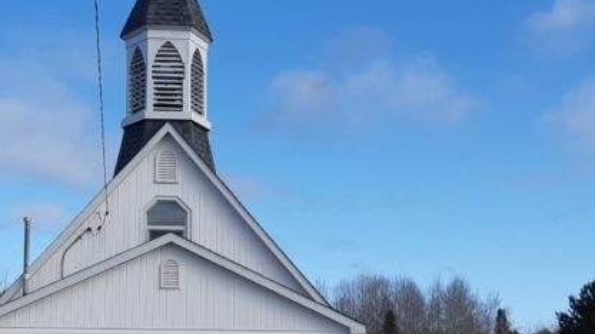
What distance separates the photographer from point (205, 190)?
72.2 ft

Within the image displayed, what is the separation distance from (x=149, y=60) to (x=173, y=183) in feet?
12.1

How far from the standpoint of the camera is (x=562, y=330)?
69.6 meters

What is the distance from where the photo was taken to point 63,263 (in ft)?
71.6

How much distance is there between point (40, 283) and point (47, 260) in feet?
1.89

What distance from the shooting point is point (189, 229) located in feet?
71.3

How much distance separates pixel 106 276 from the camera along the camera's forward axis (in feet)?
58.3

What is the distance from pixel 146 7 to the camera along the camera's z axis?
24.3 m

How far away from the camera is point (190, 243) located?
59.2 ft

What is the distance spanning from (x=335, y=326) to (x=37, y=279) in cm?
736

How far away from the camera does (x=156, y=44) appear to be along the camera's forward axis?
24.1 metres

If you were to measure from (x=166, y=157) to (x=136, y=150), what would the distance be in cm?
193

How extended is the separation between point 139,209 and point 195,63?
175 inches

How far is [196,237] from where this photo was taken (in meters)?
21.7

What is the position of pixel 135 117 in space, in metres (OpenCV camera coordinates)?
(-3.86, -1.17, 23.99)

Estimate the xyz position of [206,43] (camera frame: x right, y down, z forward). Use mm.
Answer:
(-2247, -3023, 25014)

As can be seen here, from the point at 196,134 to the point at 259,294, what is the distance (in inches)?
263

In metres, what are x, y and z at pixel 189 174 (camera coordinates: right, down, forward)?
(-2.36, 0.17, 22.02)
